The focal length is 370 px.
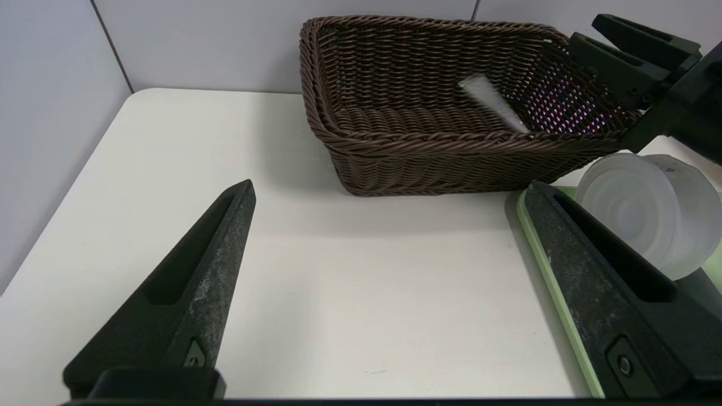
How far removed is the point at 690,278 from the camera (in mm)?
310

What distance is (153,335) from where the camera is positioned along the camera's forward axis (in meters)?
0.06

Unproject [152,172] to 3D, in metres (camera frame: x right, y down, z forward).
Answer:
(-0.207, -0.028, 0.364)

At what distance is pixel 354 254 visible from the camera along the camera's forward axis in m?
0.32

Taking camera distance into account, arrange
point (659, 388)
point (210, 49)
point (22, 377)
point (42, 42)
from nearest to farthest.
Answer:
point (659, 388)
point (22, 377)
point (42, 42)
point (210, 49)

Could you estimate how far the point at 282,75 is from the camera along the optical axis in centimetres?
45.3

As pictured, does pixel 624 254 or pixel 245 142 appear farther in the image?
pixel 245 142

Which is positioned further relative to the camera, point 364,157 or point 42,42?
point 42,42

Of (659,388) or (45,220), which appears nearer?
(659,388)

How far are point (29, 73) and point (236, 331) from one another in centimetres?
27.2

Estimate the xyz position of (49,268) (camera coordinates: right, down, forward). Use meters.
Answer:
(-0.248, 0.055, 0.290)

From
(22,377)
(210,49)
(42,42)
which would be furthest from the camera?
(210,49)

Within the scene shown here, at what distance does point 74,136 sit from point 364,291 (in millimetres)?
319

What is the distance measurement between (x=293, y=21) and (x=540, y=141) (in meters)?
0.29

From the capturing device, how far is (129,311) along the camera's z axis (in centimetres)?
6.8

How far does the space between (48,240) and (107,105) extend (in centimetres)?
17.4

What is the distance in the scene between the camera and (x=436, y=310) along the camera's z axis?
0.959 ft

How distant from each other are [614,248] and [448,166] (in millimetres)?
237

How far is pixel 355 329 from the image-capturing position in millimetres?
278

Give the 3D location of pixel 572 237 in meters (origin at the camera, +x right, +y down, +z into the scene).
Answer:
(0.055, 0.010, 0.093)

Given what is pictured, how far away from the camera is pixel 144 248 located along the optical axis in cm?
30.8

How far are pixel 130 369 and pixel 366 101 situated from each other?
16.32 inches

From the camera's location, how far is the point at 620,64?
0.26m
